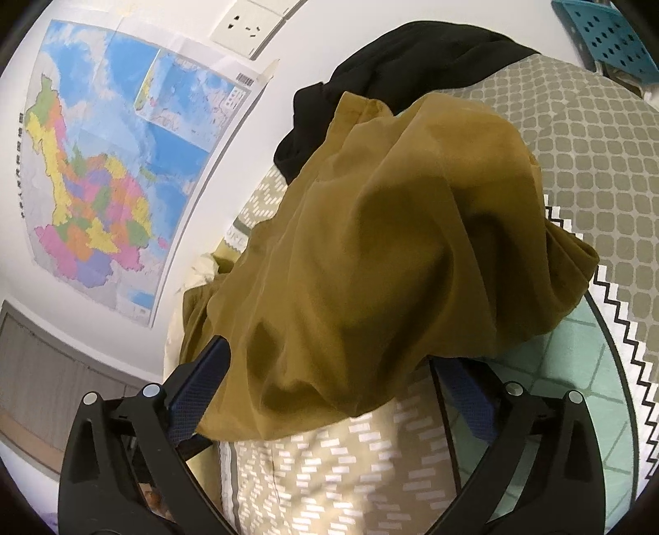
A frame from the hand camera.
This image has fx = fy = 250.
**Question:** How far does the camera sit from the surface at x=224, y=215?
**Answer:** Around 48.4 centimeters

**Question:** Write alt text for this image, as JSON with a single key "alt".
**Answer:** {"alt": "Wrist camera view of a black two-fingered gripper at a bunched brown cloth on patterned bedding, with a colorful map on the white wall."}

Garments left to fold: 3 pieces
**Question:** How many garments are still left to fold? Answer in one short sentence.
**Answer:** There are 3 pieces left to fold.

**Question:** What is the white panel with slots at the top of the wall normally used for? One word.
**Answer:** Power

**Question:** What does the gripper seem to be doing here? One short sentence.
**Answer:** It seems to be handling a piece of brown cloth, possibly to fold or tidy it.

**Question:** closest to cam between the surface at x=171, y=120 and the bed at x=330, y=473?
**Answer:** The bed at x=330, y=473

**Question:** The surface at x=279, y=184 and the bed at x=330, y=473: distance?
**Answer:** Around 40.8 centimeters

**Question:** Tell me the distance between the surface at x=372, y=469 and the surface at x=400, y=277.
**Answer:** Around 11.7 centimeters

